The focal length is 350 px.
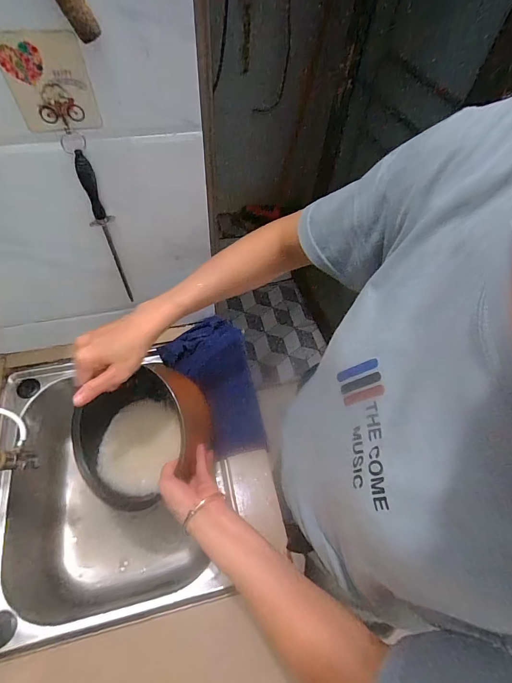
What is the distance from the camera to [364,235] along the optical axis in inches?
13.42

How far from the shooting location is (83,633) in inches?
18.31

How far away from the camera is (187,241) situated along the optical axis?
1.810 ft

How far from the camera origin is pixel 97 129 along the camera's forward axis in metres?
0.391

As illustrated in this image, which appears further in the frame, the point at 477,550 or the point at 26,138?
the point at 26,138

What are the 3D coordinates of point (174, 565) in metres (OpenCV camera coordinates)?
(-0.154, 0.423, 0.666)

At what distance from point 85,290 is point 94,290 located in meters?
0.014

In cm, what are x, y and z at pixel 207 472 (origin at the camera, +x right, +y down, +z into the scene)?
(-6.7, 18.2, 48.9)

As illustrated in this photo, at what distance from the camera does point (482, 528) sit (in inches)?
7.11

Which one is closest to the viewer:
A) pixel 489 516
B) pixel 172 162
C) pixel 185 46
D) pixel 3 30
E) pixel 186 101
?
pixel 489 516

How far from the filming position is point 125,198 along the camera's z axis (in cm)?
47.2

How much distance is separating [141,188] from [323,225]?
25.3cm

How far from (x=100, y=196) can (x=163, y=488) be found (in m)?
0.383

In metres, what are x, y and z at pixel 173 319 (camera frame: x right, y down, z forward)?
(-0.104, -0.028, 0.444)

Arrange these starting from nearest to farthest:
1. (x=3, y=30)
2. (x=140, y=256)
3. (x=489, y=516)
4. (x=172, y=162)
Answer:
1. (x=489, y=516)
2. (x=3, y=30)
3. (x=172, y=162)
4. (x=140, y=256)

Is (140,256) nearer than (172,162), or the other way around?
(172,162)

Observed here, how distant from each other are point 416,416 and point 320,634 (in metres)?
0.226

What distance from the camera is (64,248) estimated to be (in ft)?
1.654

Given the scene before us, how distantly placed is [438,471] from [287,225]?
33.4cm

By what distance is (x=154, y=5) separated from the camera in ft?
1.050

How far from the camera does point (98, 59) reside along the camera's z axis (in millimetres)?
341

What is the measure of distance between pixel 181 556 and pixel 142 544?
8.1 centimetres
